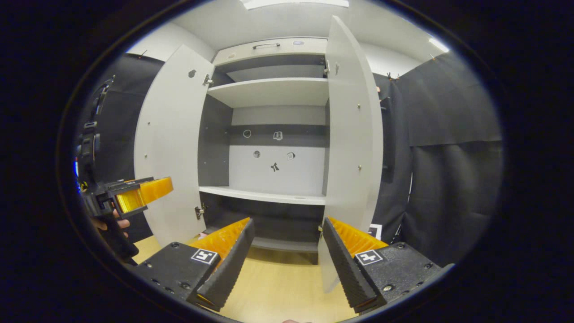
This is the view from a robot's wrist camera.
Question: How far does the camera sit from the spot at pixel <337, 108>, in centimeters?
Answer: Close to 30 centimeters.

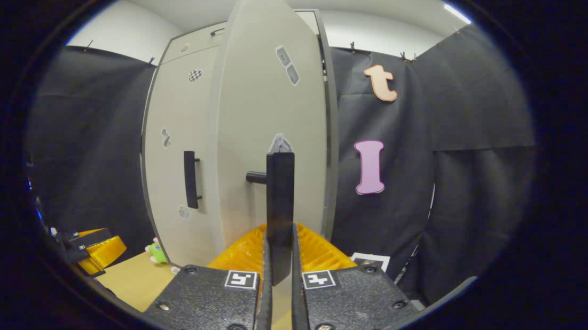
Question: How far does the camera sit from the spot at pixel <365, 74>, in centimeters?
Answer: Close to 82 centimeters.

